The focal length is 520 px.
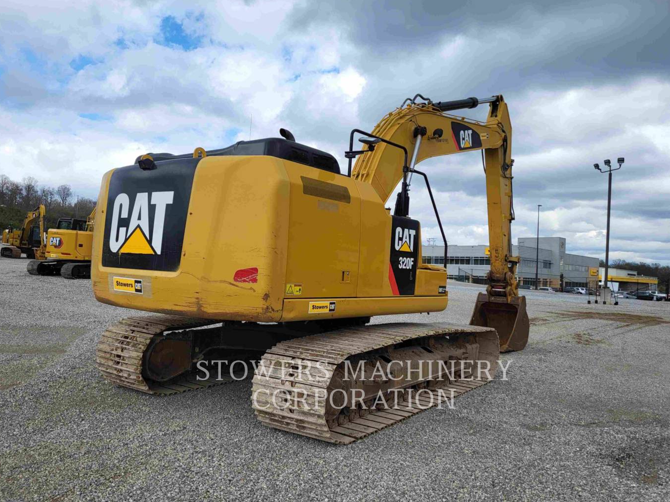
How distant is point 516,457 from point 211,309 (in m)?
2.72

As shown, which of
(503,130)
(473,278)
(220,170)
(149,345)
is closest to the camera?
(220,170)

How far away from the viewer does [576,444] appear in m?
4.43

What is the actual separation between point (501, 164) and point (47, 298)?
11957 millimetres

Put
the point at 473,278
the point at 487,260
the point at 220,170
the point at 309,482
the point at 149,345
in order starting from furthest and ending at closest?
the point at 487,260 > the point at 473,278 > the point at 149,345 > the point at 220,170 > the point at 309,482

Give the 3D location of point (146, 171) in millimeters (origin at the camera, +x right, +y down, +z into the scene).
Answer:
(-1776, -756, 4879)

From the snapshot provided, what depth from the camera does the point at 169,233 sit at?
455 centimetres

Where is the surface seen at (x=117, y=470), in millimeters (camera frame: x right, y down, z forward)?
(-1508, 1521, 3606)

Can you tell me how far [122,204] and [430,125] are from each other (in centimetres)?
467

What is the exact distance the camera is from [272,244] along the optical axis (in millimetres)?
4158

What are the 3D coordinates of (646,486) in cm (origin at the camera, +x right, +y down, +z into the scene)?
(219, 166, 362)

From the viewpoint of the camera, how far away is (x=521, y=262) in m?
76.7

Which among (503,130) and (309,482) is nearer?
(309,482)

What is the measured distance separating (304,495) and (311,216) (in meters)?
2.22

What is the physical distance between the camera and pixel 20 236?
36.0 meters

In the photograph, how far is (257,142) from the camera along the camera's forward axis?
470cm

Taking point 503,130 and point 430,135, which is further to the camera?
point 503,130

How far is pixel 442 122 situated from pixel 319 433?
548cm

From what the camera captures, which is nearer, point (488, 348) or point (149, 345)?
point (149, 345)

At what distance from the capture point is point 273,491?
3.35m

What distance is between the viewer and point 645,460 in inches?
162

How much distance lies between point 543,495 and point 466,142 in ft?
20.2

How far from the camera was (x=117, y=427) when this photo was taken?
4503mm
